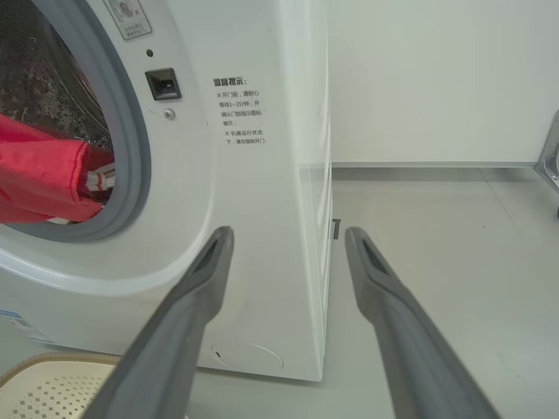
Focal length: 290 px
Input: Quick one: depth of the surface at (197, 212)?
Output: about 0.267 metres
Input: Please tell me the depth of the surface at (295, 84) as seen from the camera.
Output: about 0.181 metres
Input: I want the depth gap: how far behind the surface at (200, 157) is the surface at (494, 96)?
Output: about 0.434 metres
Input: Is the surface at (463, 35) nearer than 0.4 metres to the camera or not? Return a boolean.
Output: false
